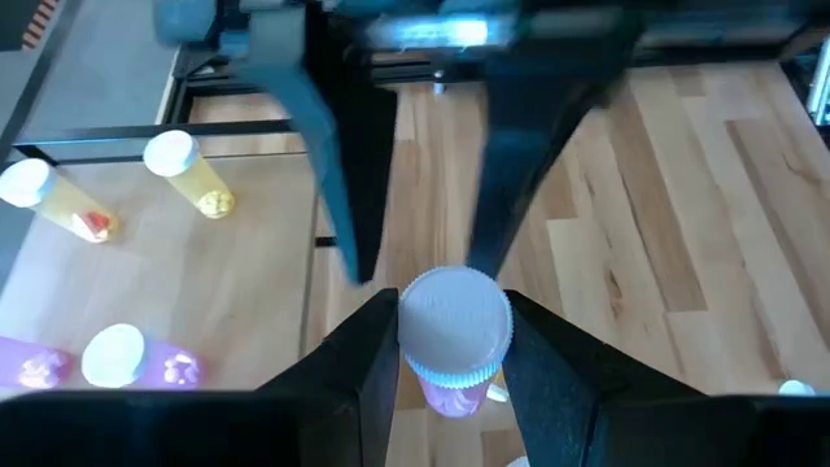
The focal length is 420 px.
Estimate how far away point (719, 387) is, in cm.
35.4
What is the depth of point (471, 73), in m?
0.497
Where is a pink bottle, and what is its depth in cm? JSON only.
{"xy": [131, 361], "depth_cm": 18.4}
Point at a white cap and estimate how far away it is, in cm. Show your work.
Position in the image: (27, 179)
Edge pixels: (28, 158), (28, 206)
Apparent span = 206 - 158 = 48 px
Physical span ≈ 2.7 cm
Depth = focal length · physical span / apparent span = 420 · 2.7 / 48 = 23.6 cm
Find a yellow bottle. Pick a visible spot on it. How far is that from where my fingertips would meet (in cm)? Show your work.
Where the fingertips would meet: at (456, 310), depth ≈ 11.0 cm
Yellow bottle: at (174, 161), depth ≈ 23.0 cm
Forward = object depth - fingertip depth = 23.0 - 11.0 = 12.0 cm
Right of the fingertips ≈ -14.4 cm
Down from the fingertips ≈ -6.1 cm
Total distance = √(forward² + right² + down²) = √(12.0² + (-14.4)² + (-6.1)²) = 19.7 cm
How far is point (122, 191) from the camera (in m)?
0.290
